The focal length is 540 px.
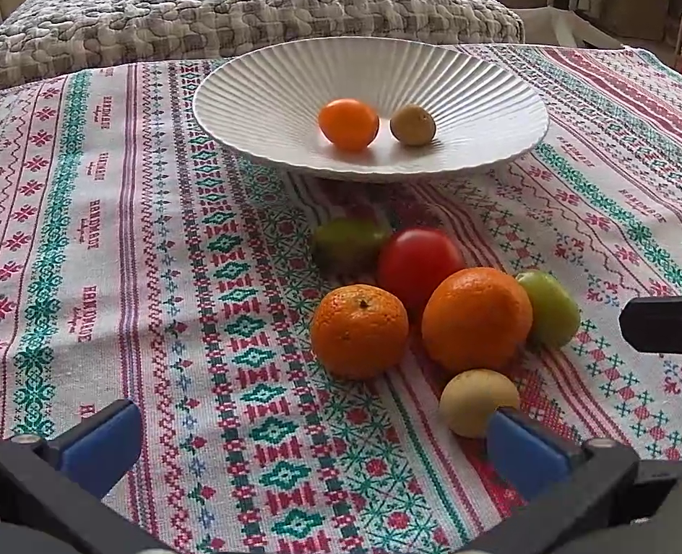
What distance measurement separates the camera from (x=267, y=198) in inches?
11.35

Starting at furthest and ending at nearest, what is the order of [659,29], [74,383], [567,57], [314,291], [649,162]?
[659,29]
[567,57]
[649,162]
[314,291]
[74,383]

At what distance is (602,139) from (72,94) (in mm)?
401

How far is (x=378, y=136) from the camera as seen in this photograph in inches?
13.08

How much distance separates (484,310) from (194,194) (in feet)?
0.586

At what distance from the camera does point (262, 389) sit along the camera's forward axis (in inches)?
7.62

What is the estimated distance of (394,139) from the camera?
329 mm

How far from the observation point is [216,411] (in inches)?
7.25

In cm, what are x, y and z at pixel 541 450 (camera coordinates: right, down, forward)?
(4.2, 3.6, 10.3)

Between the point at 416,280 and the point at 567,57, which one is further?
the point at 567,57

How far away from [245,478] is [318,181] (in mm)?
177

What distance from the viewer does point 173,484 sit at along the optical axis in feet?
0.530

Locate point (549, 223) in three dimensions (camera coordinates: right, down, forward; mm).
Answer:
(108, -28, 263)

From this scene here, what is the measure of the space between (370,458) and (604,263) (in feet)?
0.503

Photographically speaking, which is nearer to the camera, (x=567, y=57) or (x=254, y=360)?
(x=254, y=360)

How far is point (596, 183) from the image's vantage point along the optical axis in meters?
0.308

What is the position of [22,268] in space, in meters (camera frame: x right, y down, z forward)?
(-0.162, -0.005, 0.240)

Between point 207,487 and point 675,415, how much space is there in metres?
0.177

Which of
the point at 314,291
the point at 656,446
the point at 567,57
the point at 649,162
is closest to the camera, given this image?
the point at 656,446

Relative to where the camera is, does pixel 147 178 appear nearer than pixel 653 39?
Yes

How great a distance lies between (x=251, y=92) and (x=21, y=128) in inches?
6.79

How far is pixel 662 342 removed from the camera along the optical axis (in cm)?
14.7

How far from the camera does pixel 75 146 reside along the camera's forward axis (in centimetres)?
33.1
